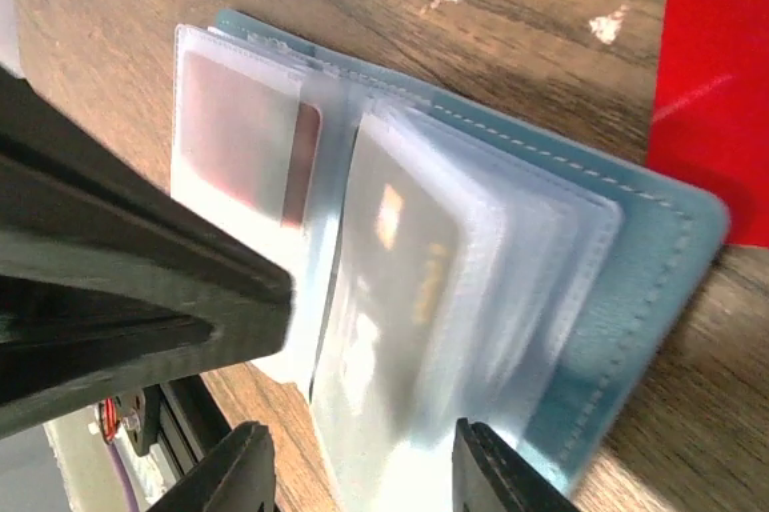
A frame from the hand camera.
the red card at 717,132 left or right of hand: right
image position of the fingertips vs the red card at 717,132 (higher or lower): lower
